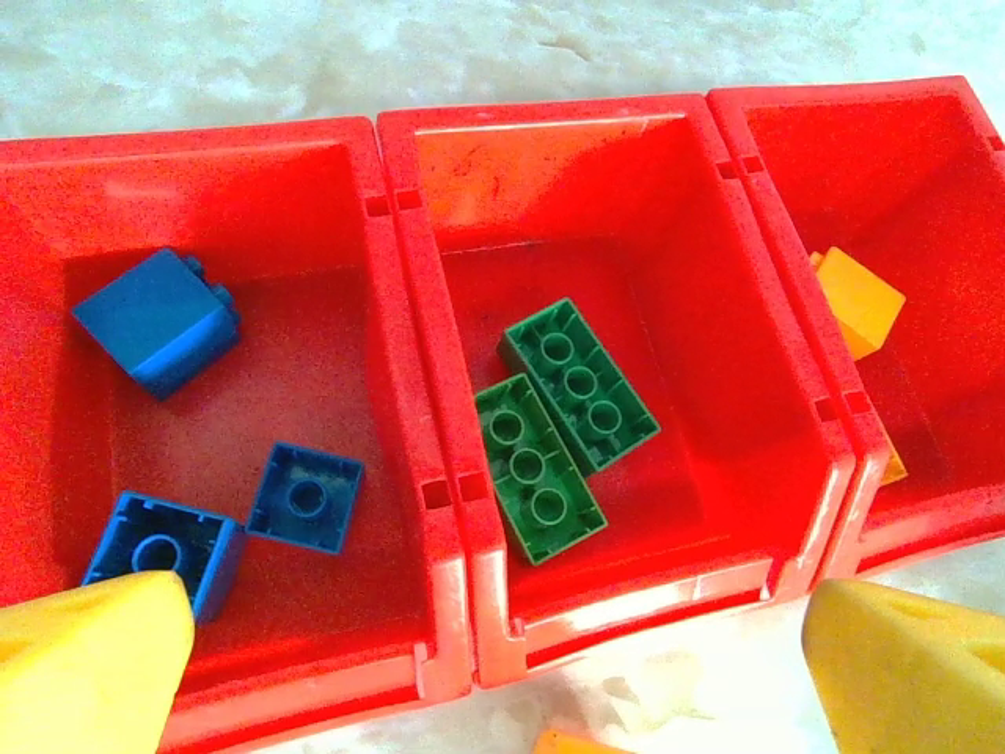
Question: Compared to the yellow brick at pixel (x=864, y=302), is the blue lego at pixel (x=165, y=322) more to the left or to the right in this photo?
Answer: left

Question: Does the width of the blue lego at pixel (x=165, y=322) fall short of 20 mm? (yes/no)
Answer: no

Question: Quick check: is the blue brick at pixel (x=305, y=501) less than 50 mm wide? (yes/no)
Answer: yes

